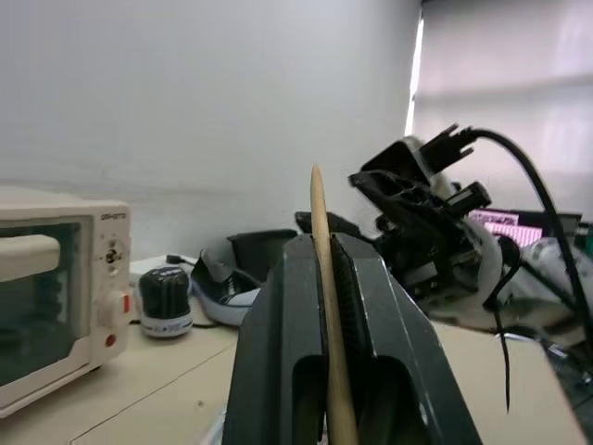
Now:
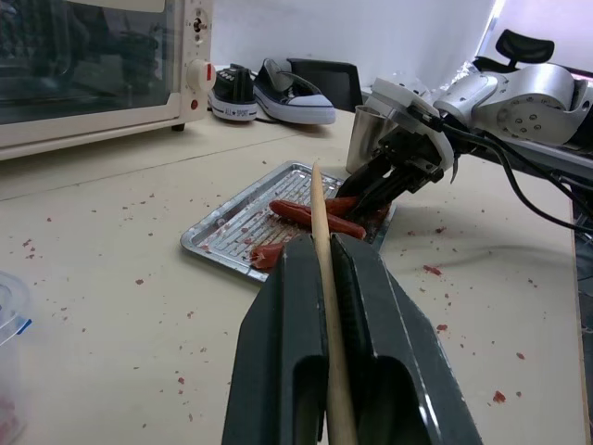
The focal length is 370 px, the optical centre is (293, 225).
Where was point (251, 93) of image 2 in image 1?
[184, 301]
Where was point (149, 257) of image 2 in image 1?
out of view
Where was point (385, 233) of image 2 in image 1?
out of view
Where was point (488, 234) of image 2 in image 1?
out of view
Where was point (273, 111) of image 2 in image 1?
[213, 312]
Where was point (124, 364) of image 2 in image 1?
out of view
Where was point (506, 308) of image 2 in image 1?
out of view
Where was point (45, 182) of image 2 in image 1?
out of view
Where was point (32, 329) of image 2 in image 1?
out of view
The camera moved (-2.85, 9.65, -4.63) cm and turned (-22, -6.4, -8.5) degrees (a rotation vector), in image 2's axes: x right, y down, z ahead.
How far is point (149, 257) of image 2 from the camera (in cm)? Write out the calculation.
Match in image 1: out of view, so can't triangulate
Depth ≈ 26.1 cm
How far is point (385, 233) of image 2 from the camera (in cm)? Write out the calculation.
Match in image 1: out of view, so can't triangulate
Depth ≈ 35.7 cm
